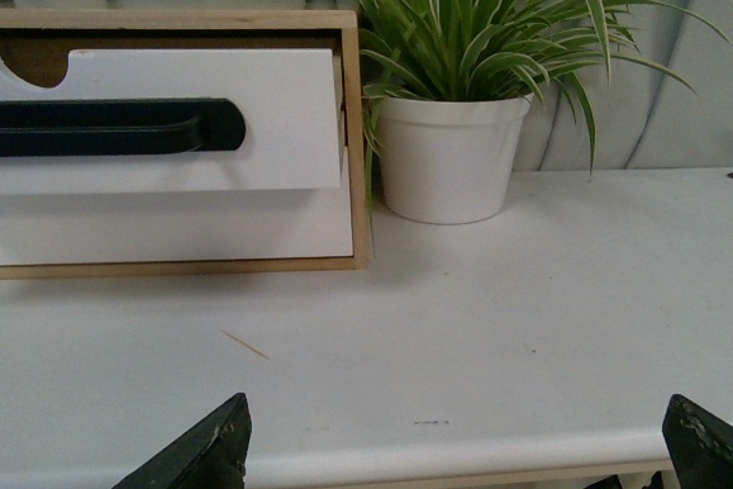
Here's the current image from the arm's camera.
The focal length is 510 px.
How far past the fingertips, in the pointing direction, is the potted plant? -> Around 41.6 centimeters
Sideways adjustment for the potted plant? -> Right by 3.1 centimeters
